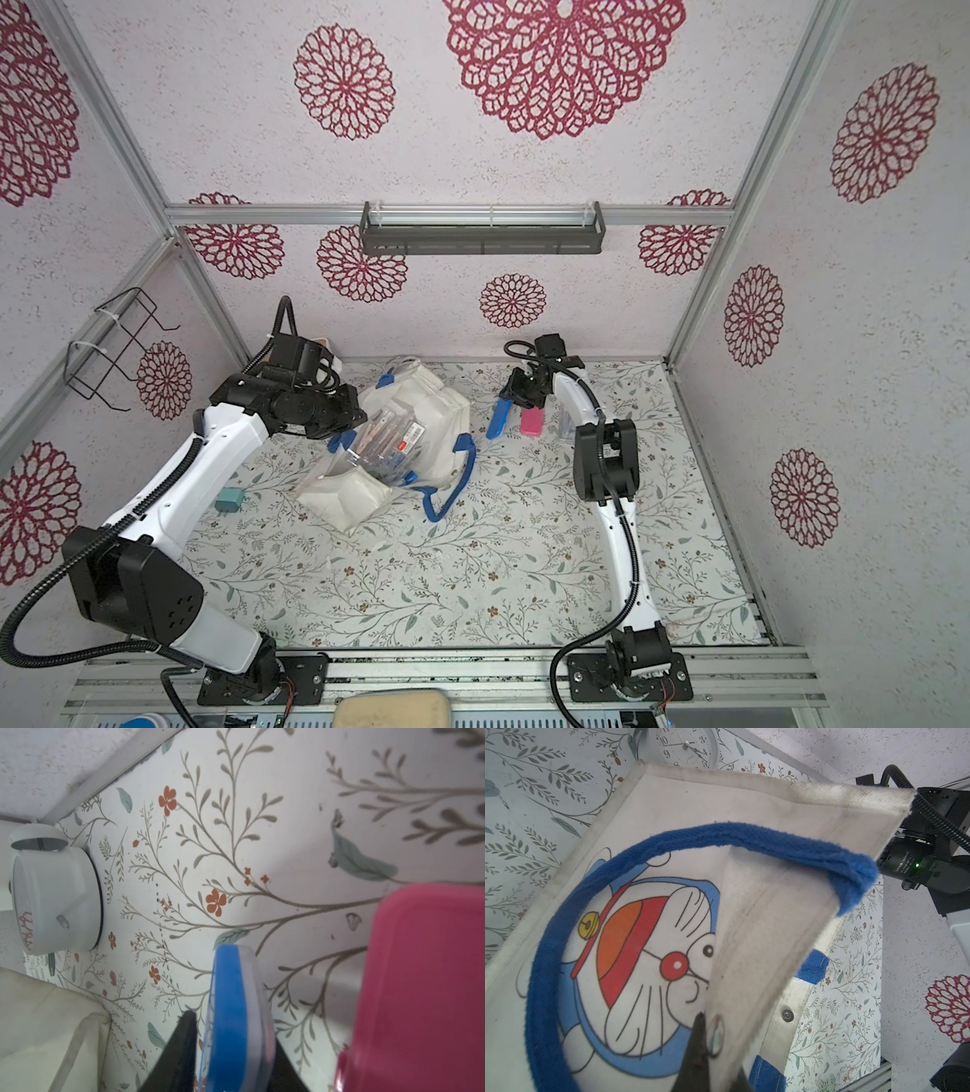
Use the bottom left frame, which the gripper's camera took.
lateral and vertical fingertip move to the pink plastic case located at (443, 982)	0.068 meters to the right and 0.040 meters up
